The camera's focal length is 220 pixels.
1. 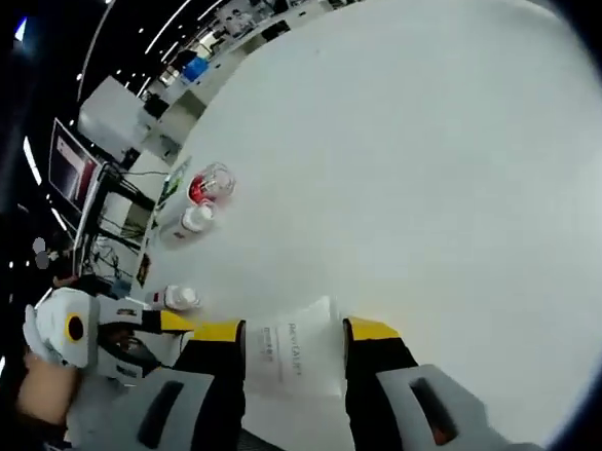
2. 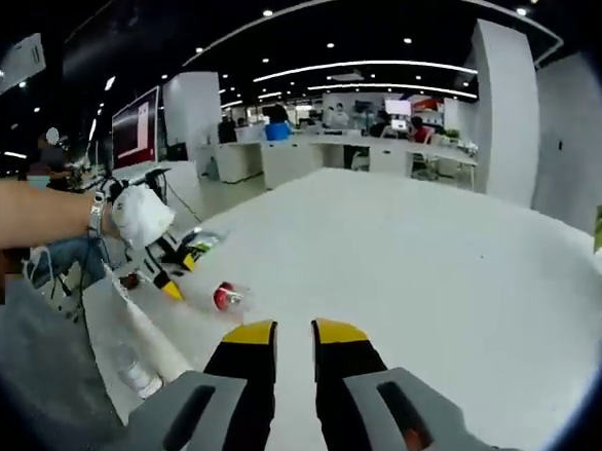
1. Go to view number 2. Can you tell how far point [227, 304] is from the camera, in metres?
0.298
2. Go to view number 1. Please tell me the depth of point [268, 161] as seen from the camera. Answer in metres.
0.237
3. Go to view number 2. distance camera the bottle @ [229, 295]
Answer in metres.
0.289
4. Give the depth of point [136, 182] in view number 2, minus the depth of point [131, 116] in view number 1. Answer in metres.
-2.354
